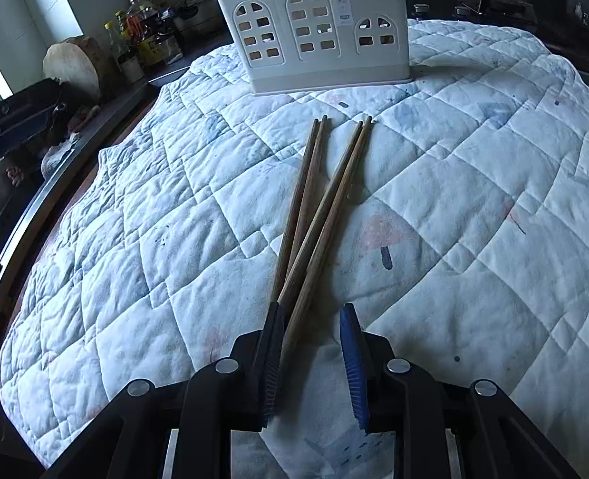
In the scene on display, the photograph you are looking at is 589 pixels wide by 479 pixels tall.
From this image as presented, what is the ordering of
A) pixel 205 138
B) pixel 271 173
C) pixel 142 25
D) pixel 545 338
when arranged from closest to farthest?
1. pixel 545 338
2. pixel 271 173
3. pixel 205 138
4. pixel 142 25

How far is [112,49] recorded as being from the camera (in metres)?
0.714

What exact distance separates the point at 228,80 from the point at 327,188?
1.032 ft

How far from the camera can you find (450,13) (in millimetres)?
489

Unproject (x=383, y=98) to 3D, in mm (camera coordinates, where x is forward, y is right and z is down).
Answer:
(255, 87, -139)

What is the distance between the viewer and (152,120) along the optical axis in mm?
387

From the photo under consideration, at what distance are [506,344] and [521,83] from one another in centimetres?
31.2

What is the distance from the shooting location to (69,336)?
186 mm

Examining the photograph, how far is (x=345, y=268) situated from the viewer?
0.522 feet

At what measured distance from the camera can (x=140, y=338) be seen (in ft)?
0.545

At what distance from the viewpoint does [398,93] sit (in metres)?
0.256

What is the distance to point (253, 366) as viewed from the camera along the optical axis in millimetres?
82

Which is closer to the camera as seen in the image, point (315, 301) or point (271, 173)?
point (315, 301)

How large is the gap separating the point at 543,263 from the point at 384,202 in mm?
110

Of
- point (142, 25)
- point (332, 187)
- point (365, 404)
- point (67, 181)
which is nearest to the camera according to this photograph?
point (365, 404)

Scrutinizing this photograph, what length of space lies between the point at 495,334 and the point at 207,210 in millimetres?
209

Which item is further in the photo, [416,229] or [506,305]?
[416,229]

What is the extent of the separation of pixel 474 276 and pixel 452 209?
48 mm

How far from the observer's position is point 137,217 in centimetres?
24.5

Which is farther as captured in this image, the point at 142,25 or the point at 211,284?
the point at 142,25

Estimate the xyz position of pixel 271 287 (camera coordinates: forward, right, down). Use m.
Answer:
(0.164, -0.013, 0.027)

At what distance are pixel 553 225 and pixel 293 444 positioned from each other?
199 millimetres

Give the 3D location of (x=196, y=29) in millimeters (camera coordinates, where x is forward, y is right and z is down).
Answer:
(796, -355, -736)
